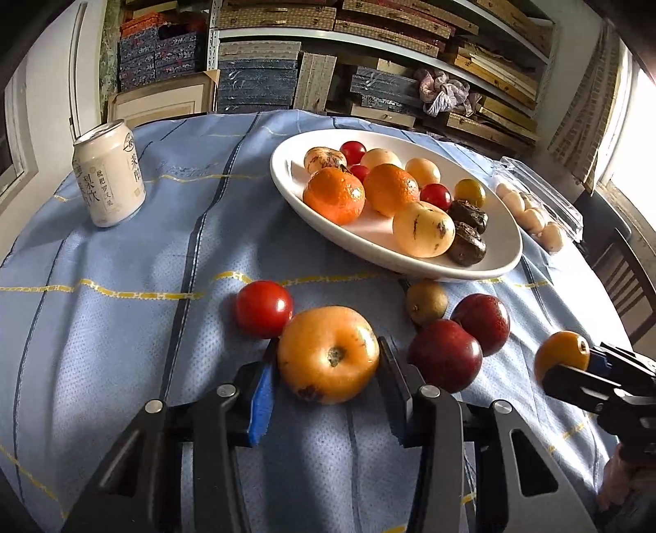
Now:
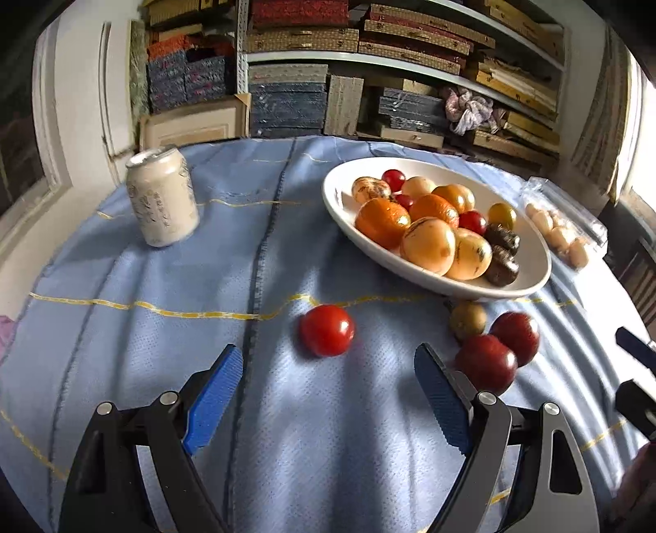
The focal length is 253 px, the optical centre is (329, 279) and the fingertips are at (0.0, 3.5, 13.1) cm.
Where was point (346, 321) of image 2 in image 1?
[284, 299]
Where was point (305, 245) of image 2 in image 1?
[247, 219]
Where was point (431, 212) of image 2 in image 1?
[387, 183]
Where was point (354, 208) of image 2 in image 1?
[304, 180]
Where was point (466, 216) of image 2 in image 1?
[429, 189]
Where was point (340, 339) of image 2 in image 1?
[276, 320]
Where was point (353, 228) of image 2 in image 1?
[299, 199]
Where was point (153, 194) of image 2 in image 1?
[96, 171]
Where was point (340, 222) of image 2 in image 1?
[286, 194]
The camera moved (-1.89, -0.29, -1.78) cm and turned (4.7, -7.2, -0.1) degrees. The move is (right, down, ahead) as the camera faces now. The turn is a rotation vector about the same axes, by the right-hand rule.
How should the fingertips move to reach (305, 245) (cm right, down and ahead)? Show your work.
Match in image 1: (247, 219)
Lens distortion: too large to triangulate
Depth ≈ 22.1 cm
Right of the camera = (x − centre x) × depth / focal length = (305 − 329) × 22.1 / 253 = -2.1 cm
Down from the camera = (y − centre y) × depth / focal length = (245 − 279) × 22.1 / 253 = -3.0 cm
Offset = (right, down, depth) − fingertips = (-2.1, -3.0, 22.1) − (0.0, 3.5, 13.1) = (-2.1, -6.5, 9.0) cm
If I closed now, would that point be between the fingertips? no
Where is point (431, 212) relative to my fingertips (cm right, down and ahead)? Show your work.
Match in image 1: (387, 183)
Lens distortion: too large to triangulate
Depth ≈ 20.0 cm
Right of the camera ≈ 8.9 cm
Down from the camera ≈ -5.7 cm
Offset = (right, down, depth) − fingertips = (8.9, -5.7, 20.0) − (0.0, 3.5, 13.1) = (8.9, -9.2, 6.9) cm
If I closed now, would that point be between the fingertips? no
